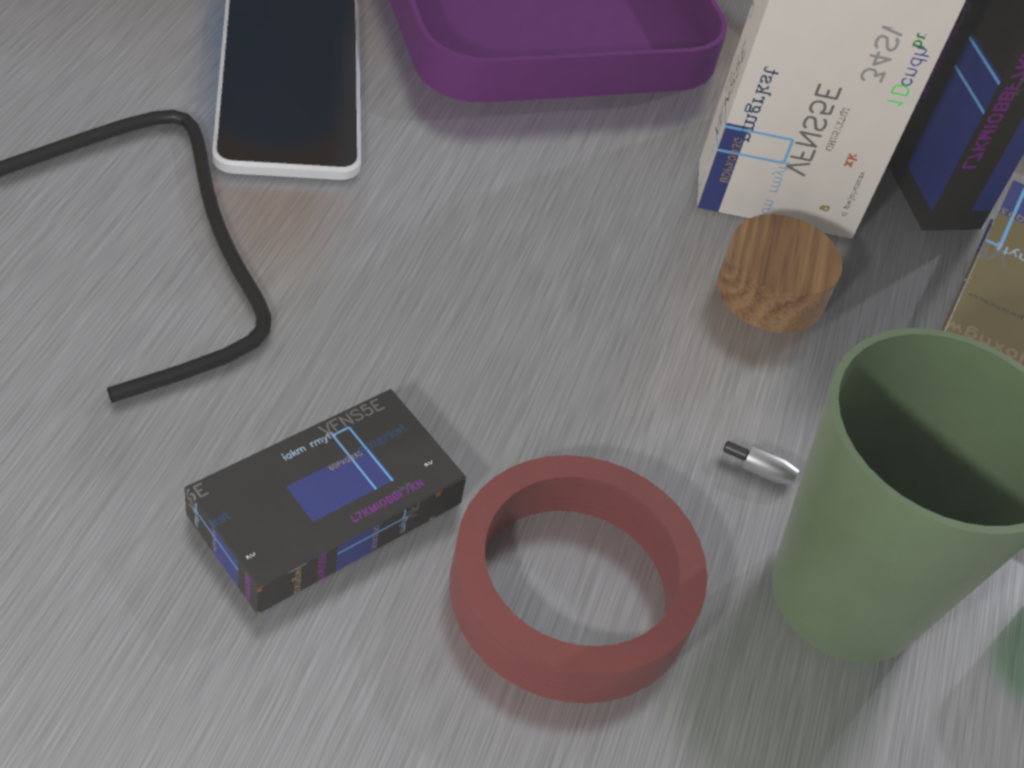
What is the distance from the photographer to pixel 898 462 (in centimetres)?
53.6

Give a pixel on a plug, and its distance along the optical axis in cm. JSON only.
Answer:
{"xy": [763, 463], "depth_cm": 57.5}

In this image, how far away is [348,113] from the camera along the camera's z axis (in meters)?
0.685

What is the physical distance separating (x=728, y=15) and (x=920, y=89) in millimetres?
216

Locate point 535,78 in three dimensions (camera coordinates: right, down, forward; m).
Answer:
(0.013, -0.163, 0.717)

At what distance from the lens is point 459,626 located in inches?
20.17

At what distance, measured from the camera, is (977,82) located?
0.651m

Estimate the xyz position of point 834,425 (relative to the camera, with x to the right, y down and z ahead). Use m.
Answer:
(0.110, 0.014, 0.458)

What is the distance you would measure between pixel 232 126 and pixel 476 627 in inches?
11.91

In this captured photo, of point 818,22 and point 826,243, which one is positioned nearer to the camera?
point 818,22

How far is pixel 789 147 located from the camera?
2.147ft

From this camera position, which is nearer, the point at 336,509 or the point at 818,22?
the point at 336,509

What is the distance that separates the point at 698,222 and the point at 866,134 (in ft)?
0.306

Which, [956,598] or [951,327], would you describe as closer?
[956,598]

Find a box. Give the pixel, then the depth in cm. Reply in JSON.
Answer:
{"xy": [323, 498], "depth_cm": 51.7}

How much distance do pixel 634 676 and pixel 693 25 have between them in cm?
44.2

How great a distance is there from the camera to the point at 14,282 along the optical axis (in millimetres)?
590

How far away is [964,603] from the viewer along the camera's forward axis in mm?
556

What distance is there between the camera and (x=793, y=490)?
58.1cm
